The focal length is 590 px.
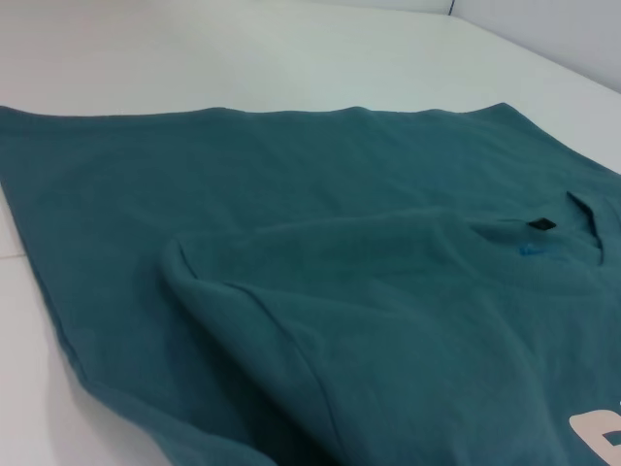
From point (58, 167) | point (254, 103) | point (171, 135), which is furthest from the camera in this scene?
point (254, 103)

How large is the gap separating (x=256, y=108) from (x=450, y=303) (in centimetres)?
27.9

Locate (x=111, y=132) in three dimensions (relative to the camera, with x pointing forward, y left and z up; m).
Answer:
(0.426, 0.138, 0.075)

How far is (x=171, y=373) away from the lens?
0.254m

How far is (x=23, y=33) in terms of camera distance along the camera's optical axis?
0.565 meters

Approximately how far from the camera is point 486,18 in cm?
103.7

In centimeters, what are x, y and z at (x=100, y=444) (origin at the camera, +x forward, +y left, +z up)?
(22.4, 7.6, -7.7)

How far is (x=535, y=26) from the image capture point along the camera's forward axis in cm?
96.6

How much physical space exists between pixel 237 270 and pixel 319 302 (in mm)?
50

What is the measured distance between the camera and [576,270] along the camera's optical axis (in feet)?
1.293

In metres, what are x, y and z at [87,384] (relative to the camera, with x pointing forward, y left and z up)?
(0.240, 0.087, -0.059)

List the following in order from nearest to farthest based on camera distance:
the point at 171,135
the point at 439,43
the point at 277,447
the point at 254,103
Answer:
the point at 277,447 < the point at 171,135 < the point at 254,103 < the point at 439,43

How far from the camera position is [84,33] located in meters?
0.600

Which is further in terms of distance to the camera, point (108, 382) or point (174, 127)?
point (174, 127)

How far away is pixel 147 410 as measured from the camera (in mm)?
234

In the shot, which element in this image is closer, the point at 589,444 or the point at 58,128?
the point at 589,444

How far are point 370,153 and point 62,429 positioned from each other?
33.6 cm

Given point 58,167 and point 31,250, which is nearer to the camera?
point 31,250

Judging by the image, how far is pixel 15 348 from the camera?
9.92 inches

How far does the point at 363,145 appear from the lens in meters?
0.503

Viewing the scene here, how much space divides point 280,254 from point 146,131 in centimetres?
16.8

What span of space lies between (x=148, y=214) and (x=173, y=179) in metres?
0.047

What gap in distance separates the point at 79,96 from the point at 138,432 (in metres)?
0.327
